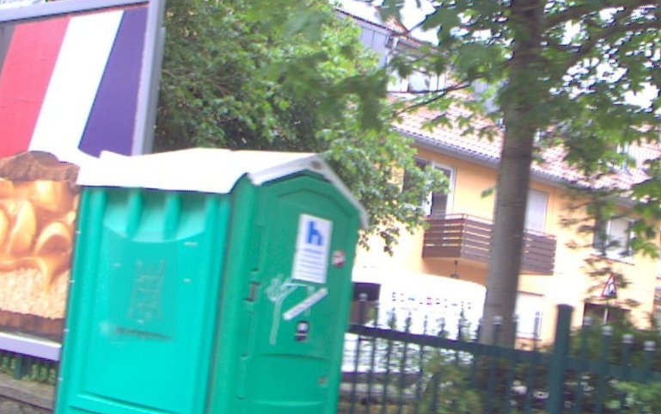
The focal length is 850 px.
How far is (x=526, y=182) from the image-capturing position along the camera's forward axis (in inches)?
216

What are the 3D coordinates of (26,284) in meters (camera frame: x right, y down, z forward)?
(-2.45, 0.62, 7.06)

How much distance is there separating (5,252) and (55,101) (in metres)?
1.27

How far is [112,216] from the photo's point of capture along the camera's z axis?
4585 millimetres

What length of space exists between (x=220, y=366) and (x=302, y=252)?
27.8 inches

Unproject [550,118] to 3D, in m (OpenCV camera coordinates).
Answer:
(1.07, -0.41, 4.14)

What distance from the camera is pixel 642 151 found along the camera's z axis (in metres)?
6.69

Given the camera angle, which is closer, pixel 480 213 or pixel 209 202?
pixel 209 202

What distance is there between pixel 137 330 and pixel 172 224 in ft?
1.80

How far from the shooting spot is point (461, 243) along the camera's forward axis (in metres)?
20.4

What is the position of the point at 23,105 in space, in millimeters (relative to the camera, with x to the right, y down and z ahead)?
(-2530, -777, 7445)

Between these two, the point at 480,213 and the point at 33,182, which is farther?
the point at 480,213

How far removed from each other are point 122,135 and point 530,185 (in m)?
3.08

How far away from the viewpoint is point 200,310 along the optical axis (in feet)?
13.4

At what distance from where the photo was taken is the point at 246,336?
4073mm

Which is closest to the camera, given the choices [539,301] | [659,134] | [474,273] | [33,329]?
[659,134]

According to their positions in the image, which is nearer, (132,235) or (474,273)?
(132,235)

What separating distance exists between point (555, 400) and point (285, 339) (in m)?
1.47

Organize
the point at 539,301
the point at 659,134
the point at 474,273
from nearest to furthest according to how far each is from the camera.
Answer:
the point at 659,134 → the point at 474,273 → the point at 539,301

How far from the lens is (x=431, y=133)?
8.16 metres

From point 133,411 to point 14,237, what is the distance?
3.51 meters

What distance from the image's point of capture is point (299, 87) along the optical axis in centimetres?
430

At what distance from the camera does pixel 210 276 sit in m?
4.07
